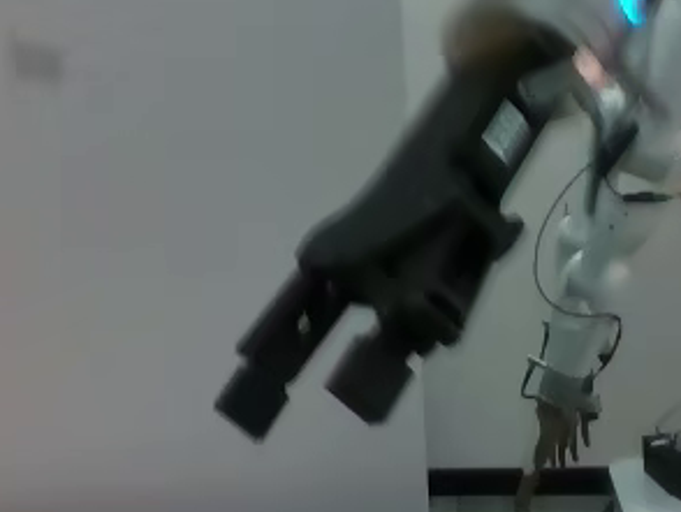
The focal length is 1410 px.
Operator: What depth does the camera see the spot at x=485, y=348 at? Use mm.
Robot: 2586 millimetres
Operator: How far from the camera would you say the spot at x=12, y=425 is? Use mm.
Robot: 805 millimetres
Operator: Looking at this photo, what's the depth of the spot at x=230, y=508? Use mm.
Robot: 801 millimetres
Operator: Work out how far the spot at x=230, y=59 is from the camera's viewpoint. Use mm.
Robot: 765 millimetres
